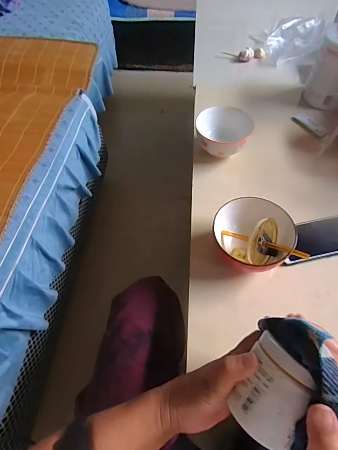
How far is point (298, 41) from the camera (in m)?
0.85
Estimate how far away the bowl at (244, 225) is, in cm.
47.4
